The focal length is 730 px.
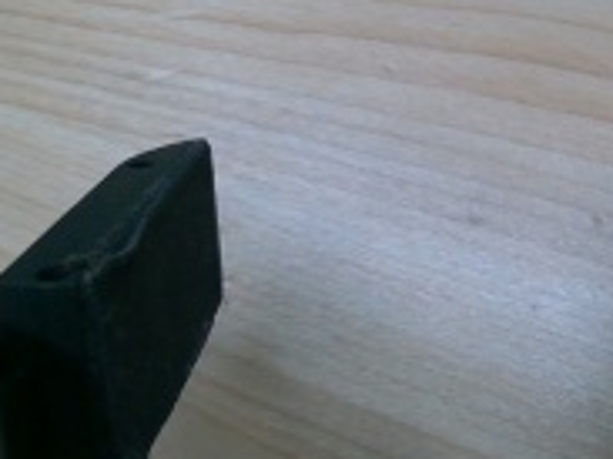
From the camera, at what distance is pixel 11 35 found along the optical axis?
0.148 meters

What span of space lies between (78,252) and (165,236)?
0.013 m

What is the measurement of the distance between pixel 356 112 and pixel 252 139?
1.9 centimetres

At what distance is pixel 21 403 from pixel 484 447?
0.063 meters

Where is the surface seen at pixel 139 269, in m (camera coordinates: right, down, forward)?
(-0.016, 0.004, 0.075)

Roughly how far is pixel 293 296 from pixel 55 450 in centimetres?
5.1

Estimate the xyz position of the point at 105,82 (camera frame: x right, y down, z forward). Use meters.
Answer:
(-0.037, -0.028, 0.140)

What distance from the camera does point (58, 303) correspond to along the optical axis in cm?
6.6

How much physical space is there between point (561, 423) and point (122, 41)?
0.104 m

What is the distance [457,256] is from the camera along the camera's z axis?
0.116 metres

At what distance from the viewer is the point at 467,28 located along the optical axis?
13.6 centimetres

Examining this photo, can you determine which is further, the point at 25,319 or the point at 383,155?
the point at 383,155

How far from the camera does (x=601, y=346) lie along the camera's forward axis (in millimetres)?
107

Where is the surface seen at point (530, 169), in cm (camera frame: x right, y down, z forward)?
(3.9, -1.0, 12.2)

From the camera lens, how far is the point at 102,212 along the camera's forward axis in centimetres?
7.8

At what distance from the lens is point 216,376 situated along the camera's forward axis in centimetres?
11.3

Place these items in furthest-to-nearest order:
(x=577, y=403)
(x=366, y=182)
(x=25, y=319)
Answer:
(x=366, y=182) > (x=577, y=403) > (x=25, y=319)

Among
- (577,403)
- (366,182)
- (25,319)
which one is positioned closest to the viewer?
(25,319)

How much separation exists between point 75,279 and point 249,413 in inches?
1.99

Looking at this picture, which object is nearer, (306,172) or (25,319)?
(25,319)

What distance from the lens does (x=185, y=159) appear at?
0.291 feet

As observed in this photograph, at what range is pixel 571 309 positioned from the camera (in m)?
0.110

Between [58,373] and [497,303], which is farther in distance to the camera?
[497,303]
